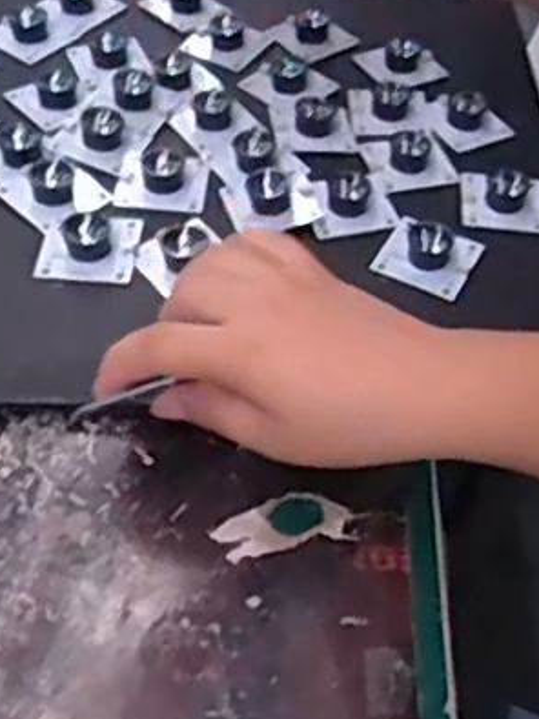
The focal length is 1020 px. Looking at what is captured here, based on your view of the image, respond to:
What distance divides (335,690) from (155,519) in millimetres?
99

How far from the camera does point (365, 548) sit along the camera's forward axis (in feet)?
1.31

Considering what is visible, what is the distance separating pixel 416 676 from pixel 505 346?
4.93 inches

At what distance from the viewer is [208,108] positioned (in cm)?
55.1

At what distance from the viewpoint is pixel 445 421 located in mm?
375

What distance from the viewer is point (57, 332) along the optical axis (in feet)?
1.50

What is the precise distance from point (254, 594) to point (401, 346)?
0.11 metres

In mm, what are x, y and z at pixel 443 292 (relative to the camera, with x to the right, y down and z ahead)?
(84, -32, 482)

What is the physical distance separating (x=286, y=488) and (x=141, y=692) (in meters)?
0.10

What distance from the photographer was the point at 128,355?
1.213 ft

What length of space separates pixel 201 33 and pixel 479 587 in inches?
24.80

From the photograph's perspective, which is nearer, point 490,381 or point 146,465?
point 490,381

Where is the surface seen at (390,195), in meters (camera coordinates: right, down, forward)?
(0.064, -0.086, 0.529)

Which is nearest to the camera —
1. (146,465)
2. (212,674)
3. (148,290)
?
(212,674)

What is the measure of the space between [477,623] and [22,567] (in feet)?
2.37

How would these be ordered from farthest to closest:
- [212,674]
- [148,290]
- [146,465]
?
[148,290] → [146,465] → [212,674]

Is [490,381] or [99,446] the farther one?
[99,446]

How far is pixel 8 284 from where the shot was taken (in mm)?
477

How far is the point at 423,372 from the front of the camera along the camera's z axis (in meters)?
0.38

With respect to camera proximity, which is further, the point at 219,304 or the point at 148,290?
the point at 148,290

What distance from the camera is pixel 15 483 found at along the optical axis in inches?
16.38

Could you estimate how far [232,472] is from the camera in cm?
42.4

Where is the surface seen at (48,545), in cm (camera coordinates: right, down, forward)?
(-8.4, 7.1, 39.9)
